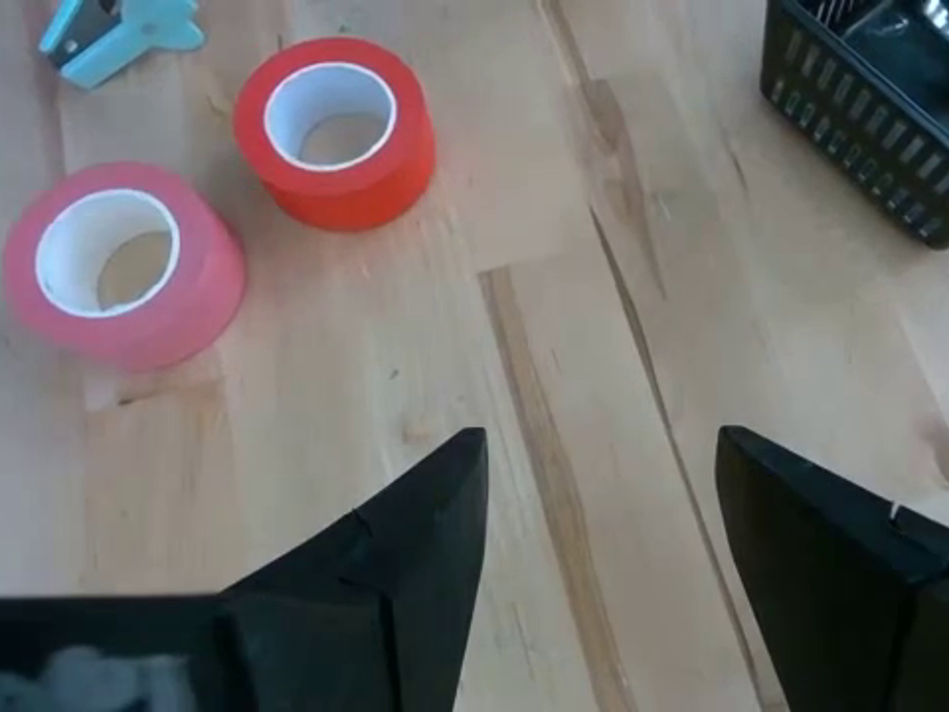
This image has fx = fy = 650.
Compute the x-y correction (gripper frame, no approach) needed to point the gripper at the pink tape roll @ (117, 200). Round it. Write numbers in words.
Left by fifteen centimetres / up by three centimetres.
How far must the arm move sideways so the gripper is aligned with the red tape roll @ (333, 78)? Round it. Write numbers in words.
Left by nine centimetres.
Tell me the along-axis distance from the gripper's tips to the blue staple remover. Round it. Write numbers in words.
Sixteen centimetres.
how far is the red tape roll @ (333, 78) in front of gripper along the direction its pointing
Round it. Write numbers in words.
Fourteen centimetres.
